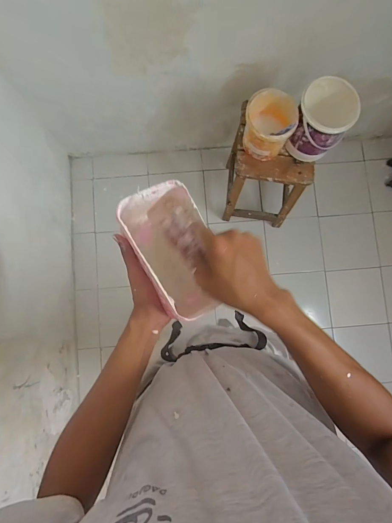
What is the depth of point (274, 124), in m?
0.91
